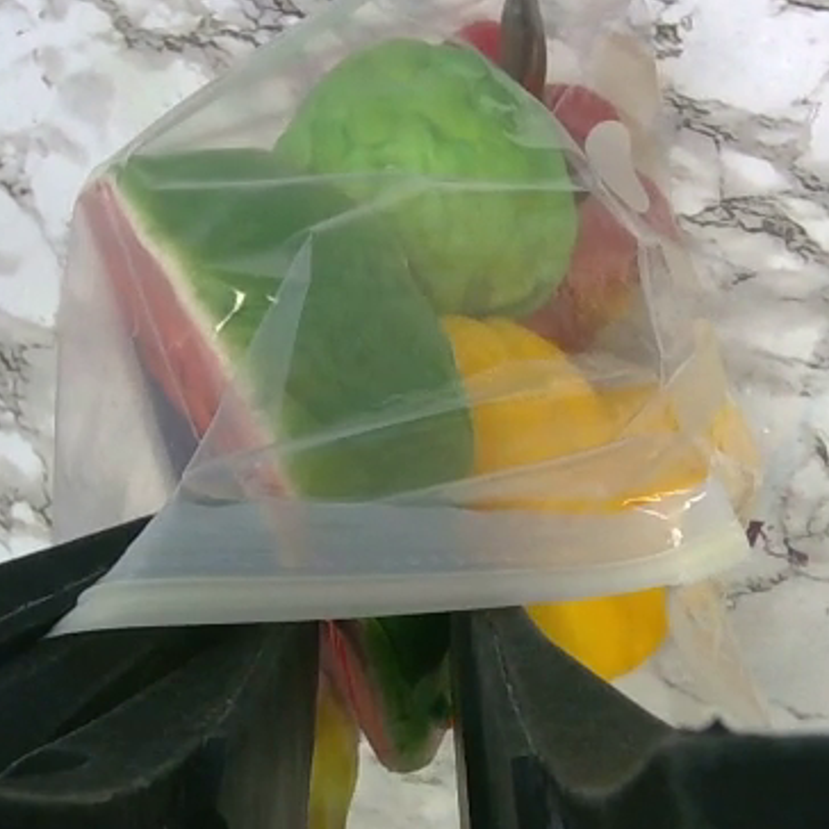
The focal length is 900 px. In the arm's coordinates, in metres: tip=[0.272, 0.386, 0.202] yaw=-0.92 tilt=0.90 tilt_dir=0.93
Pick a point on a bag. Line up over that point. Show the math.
Bag: pixel (390, 356)
Spot straight below the gripper: (582, 514)
Offset right in the image ≈ 0.004 m
Offset up in the image ≈ 0.037 m
Image right, in the arm's axes = (cos(yaw), sin(yaw)) = (cos(-0.92), sin(-0.92)) = (0.606, -0.796)
Image up, in the arm's axes = (-sin(yaw), cos(yaw)) = (0.796, 0.606)
Move = offset right × image right + offset up × image up = 0.004 × (0.606, -0.796) + 0.037 × (0.796, 0.606) = (0.032, 0.019) m
Target = tip + move = (0.272, 0.386) + (0.032, 0.019) = (0.304, 0.405) m
Length of the move = √(0.032² + 0.019²) = 0.037 m
Lined up to begin with (within 0.02 m)? 0.037 ≥ 0.02, so no
